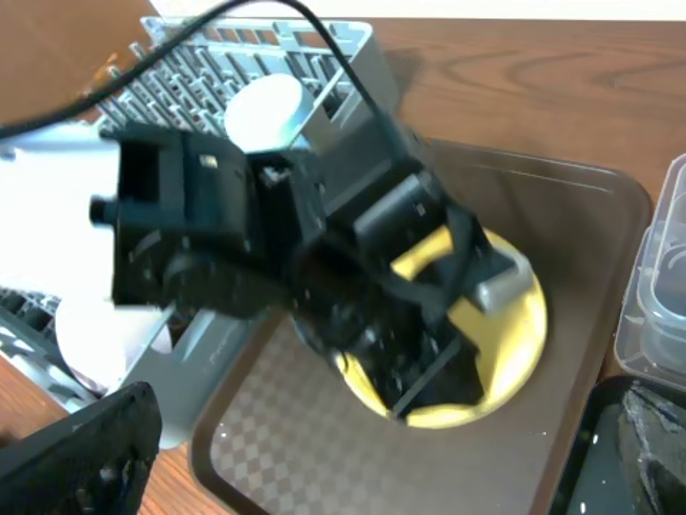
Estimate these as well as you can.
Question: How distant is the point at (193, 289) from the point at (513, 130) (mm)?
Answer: 414

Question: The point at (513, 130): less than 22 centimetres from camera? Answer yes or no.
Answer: No

